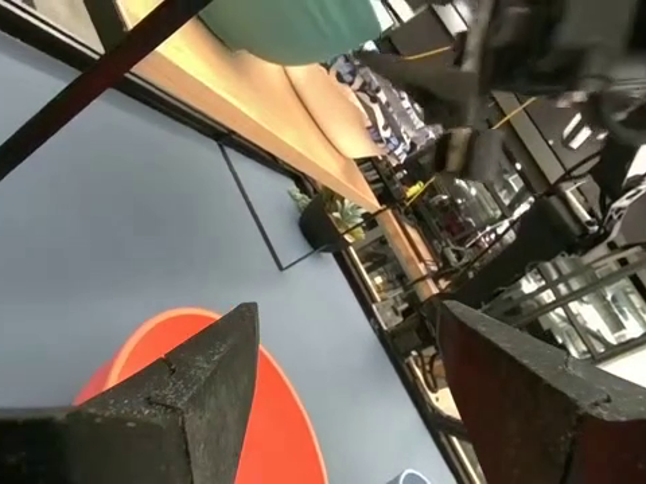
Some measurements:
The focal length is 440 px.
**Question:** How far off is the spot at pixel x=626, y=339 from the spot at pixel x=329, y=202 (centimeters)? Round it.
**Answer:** 204

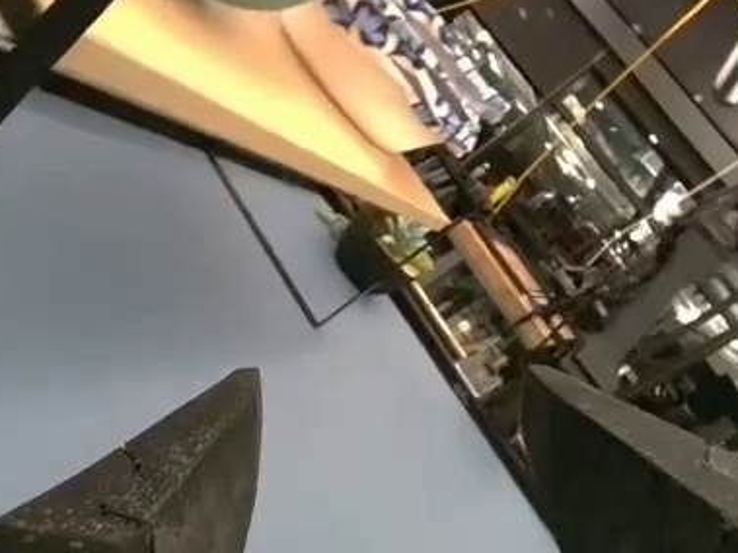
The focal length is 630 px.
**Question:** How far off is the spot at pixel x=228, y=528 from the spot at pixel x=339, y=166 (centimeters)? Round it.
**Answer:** 22

